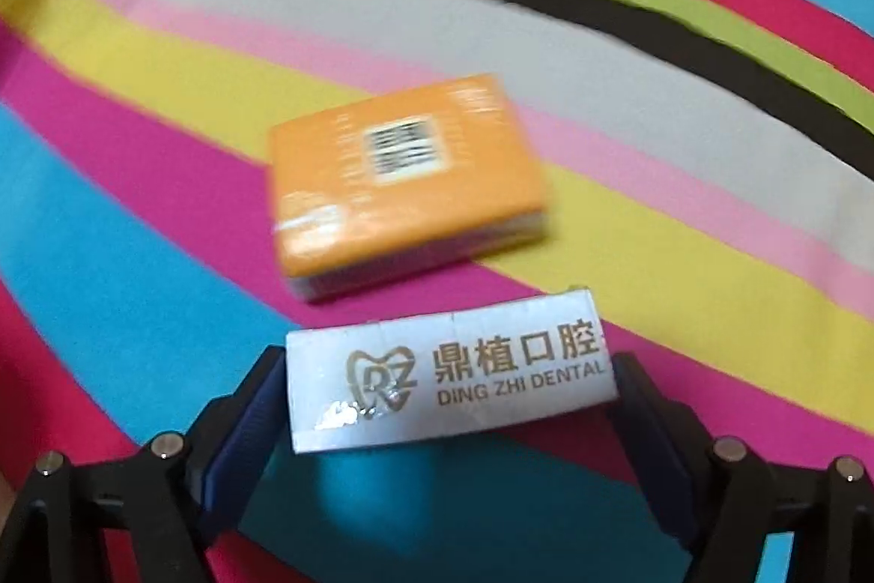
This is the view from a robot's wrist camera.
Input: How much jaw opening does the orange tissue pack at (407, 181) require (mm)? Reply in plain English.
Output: Best guess: 70 millimetres.
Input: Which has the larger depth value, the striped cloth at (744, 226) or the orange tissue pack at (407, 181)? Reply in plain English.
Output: Looks like the striped cloth.
